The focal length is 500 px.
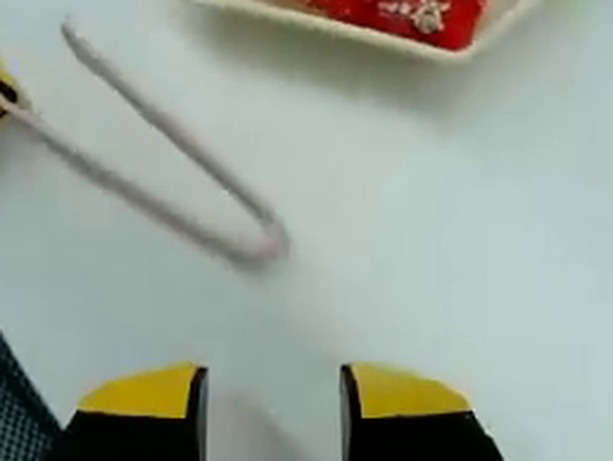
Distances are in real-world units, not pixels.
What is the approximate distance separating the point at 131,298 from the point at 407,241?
0.100m

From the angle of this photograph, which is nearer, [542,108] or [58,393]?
[542,108]

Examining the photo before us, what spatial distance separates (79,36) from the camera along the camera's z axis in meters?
0.210

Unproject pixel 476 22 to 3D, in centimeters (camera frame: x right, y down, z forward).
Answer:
(5.9, -6.8, 15.3)

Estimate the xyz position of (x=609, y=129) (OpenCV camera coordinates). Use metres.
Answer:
(0.105, -0.030, 0.149)

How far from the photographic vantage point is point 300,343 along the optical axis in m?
0.161

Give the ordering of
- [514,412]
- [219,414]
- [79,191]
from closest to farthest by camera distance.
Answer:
1. [514,412]
2. [219,414]
3. [79,191]

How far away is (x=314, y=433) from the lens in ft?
0.505

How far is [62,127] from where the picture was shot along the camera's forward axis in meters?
0.201

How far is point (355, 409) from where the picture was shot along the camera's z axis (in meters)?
0.094

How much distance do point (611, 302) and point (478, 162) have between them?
0.065 m

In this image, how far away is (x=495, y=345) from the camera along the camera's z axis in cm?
14.7

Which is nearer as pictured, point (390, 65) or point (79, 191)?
point (390, 65)

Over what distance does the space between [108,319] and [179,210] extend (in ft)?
0.165

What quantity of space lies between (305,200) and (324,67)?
5.0 cm

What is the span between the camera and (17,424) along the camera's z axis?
0.606ft

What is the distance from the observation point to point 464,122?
0.162 m

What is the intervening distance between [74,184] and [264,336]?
0.102 m

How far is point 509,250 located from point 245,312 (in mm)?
87

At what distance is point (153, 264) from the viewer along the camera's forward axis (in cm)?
17.8

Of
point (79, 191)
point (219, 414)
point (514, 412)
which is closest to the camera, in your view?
point (514, 412)

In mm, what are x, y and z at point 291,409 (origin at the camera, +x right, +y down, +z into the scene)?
(-4, 59, 157)
